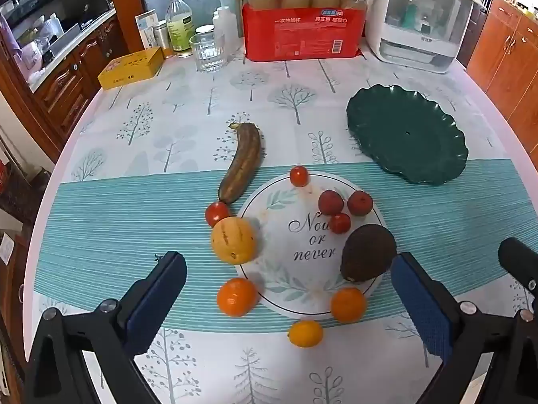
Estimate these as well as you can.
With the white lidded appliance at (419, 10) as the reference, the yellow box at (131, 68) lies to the left in the picture.
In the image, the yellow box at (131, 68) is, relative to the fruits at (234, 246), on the left.
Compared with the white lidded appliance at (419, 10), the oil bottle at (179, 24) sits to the left in the photo.
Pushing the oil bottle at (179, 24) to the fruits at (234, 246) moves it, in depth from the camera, closer
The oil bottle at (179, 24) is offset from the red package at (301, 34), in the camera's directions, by 31.3 centimeters left, 7.6 centimeters up and 1.3 centimeters forward.
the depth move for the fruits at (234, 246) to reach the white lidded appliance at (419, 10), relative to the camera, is farther
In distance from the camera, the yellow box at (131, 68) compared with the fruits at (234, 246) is farther.
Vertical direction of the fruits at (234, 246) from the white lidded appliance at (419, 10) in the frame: down
